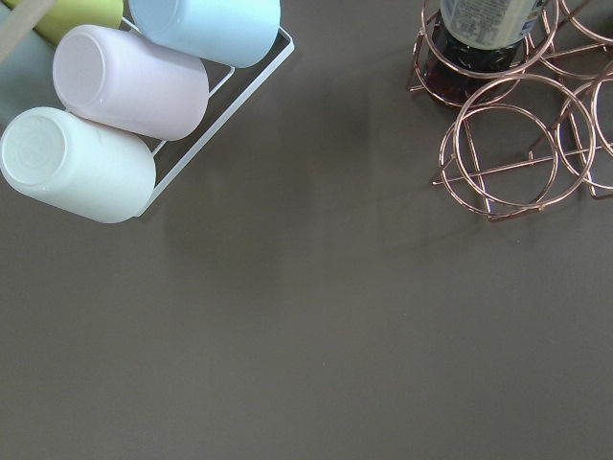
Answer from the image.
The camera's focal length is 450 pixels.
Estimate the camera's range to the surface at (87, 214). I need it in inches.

I'd say 12.8 inches.

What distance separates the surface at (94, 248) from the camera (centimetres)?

It's 44.5 centimetres away.

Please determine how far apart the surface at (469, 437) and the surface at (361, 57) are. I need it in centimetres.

That's roughly 35.8 centimetres.

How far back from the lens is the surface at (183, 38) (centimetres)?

29.3 centimetres from the camera.

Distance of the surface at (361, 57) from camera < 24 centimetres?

nope

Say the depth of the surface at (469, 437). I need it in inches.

15.4 inches.

